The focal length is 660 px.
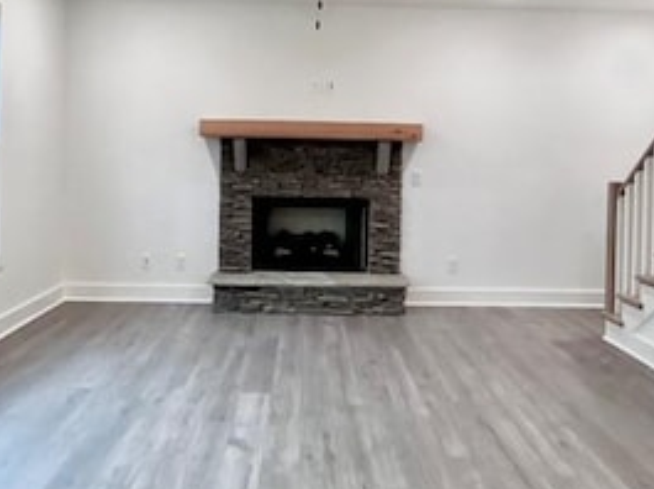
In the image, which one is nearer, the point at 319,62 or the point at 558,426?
the point at 558,426

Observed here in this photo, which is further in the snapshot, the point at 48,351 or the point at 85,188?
the point at 85,188

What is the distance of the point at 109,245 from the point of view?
5.88m

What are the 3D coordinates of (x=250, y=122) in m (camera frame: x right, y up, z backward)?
(-0.67, 1.08, -5.57)

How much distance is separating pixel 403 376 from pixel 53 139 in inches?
140

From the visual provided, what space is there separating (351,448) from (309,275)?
2819 mm

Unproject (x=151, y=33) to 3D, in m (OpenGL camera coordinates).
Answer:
(-1.56, 1.90, -5.62)

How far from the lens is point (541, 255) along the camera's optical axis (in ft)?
19.7

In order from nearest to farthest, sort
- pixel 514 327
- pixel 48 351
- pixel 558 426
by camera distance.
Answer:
pixel 558 426
pixel 48 351
pixel 514 327

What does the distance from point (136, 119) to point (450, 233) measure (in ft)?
9.81

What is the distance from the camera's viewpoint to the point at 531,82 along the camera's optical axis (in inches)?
230

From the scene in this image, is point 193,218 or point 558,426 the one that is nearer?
point 558,426

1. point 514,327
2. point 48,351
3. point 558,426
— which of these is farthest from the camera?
point 514,327

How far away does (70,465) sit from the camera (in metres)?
2.81

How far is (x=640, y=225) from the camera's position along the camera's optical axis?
479 centimetres

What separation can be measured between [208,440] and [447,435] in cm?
111

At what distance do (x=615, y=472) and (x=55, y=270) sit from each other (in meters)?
4.58

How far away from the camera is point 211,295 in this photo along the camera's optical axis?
5.95 metres

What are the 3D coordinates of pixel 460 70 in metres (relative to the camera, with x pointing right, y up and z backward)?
(1.20, 1.60, -5.79)

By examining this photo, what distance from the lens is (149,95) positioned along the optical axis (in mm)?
5707

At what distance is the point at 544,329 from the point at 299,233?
92.4 inches

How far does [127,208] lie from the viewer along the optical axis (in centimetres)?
584

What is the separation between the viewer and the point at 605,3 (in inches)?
214
